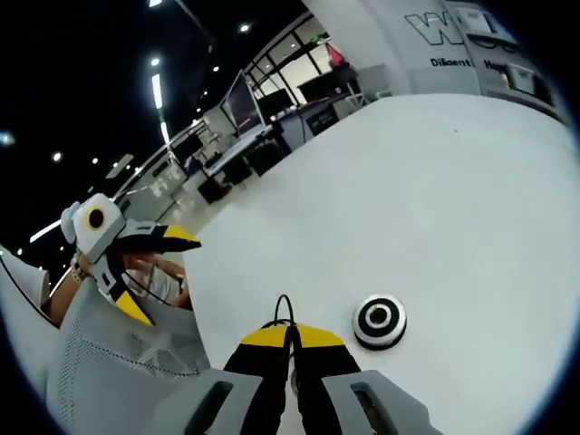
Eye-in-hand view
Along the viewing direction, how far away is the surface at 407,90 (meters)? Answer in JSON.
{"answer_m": 1.318}

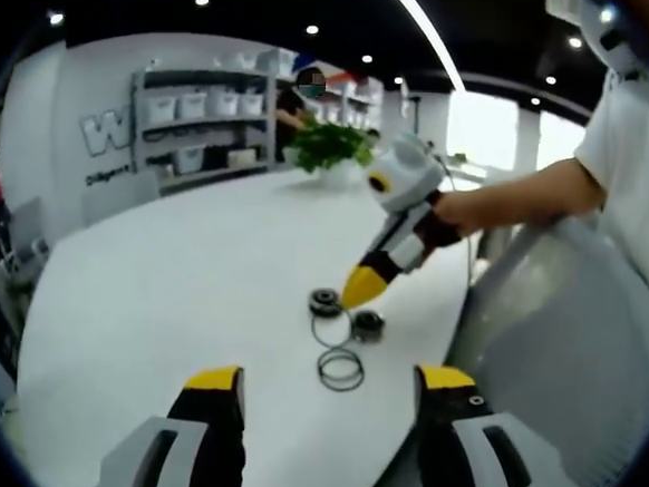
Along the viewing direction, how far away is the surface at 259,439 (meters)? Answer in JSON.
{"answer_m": 0.140}

